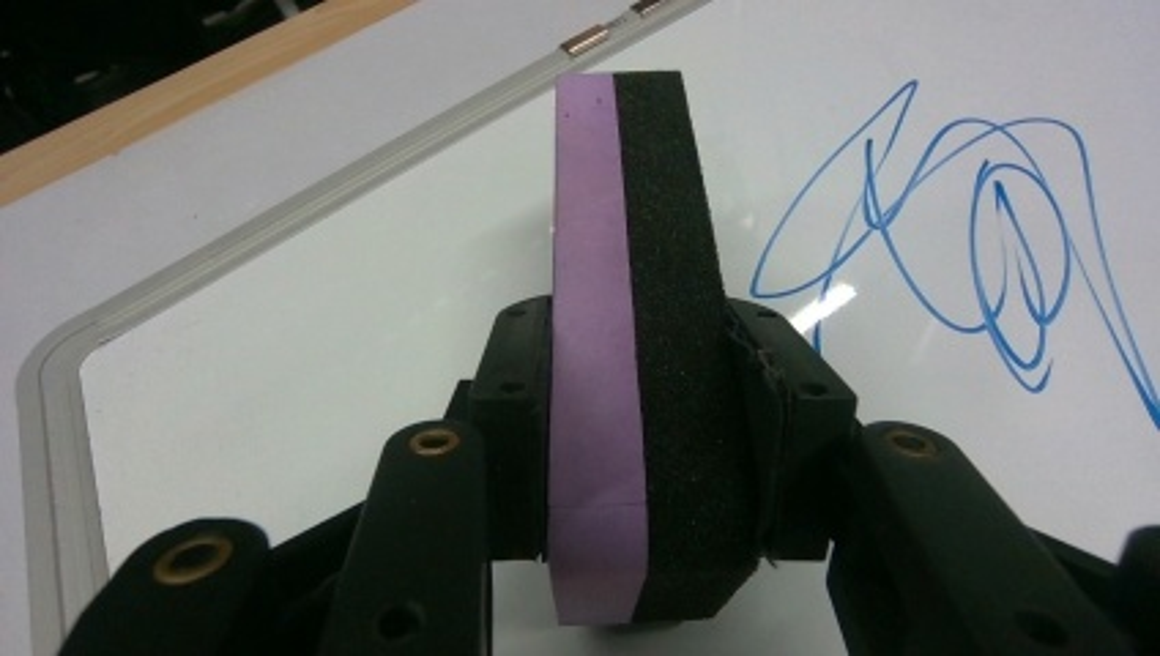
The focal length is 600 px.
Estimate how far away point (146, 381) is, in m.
0.174
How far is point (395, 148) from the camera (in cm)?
21.2
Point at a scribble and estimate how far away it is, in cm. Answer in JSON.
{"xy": [1021, 282], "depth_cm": 14.3}
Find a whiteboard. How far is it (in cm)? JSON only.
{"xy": [928, 138], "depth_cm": 17.4}
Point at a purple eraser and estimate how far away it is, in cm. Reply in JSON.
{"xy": [597, 501], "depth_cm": 7.7}
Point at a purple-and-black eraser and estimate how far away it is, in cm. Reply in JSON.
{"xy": [649, 463], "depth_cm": 8.0}
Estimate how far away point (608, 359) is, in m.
0.088
